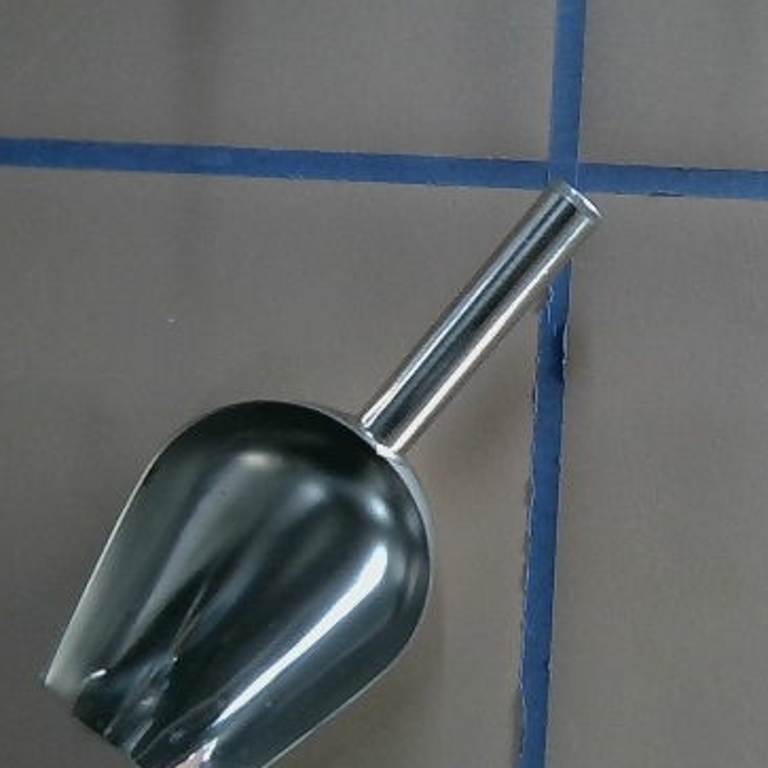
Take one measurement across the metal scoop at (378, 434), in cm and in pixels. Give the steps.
True size ≈ 23.0 cm
Edge pixels: (118, 746), (580, 194)
Size in pixels = √((580 − 118)² + (746 − 194)²) = 720 px
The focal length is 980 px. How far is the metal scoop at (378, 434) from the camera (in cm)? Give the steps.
Distance from the camera = focal length × true size / size in pixels = 980 × 23.0 / 720 = 31.3 cm
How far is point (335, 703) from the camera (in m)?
0.32
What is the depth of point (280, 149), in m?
0.35
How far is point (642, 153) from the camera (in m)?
0.35
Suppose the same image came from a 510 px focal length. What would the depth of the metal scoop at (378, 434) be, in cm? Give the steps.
Distance from the camera = focal length × true size / size in pixels = 510 × 23.0 / 720 = 16.3 cm
